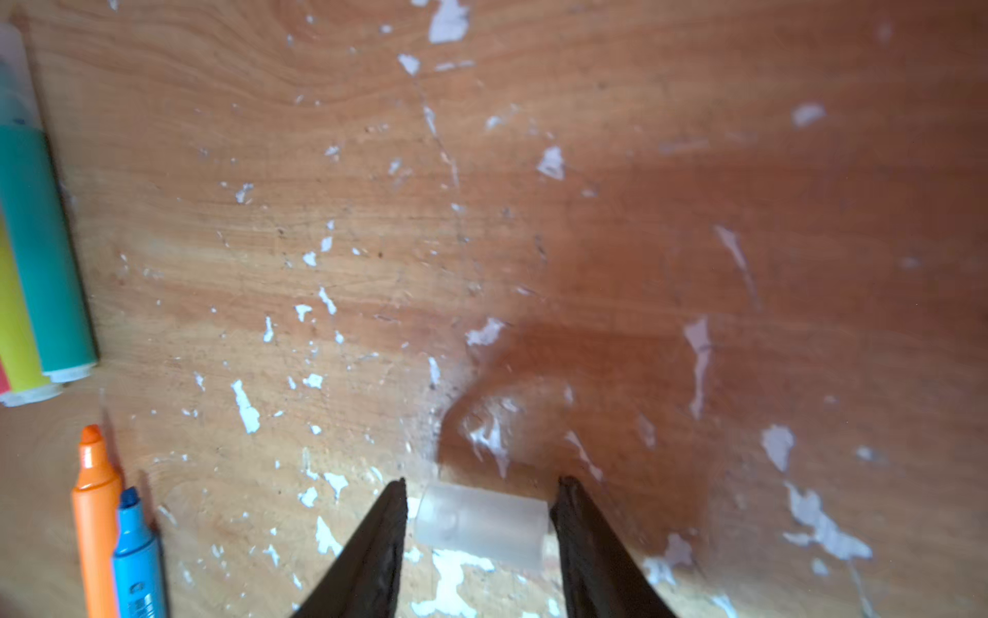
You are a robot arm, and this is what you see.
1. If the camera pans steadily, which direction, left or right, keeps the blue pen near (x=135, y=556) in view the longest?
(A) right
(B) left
B
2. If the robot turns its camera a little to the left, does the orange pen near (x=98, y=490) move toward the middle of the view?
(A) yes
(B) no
A
